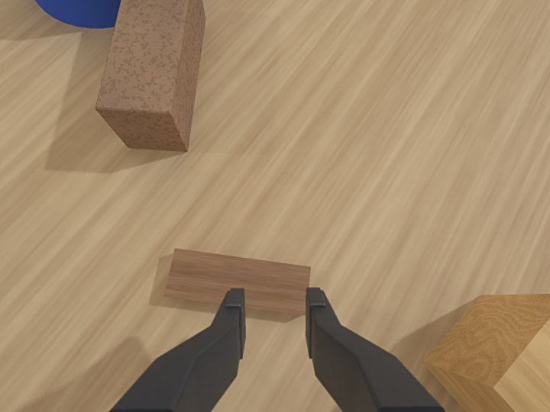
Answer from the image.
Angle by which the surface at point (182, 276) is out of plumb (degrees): 90
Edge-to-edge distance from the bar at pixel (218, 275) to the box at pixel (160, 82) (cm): 6.6
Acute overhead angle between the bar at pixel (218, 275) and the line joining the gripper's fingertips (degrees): 8
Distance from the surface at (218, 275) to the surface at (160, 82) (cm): 11.0
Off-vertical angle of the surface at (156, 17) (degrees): 90
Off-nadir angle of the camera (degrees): 17
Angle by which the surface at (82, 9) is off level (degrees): 90
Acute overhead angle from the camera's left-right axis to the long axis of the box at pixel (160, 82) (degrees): 88
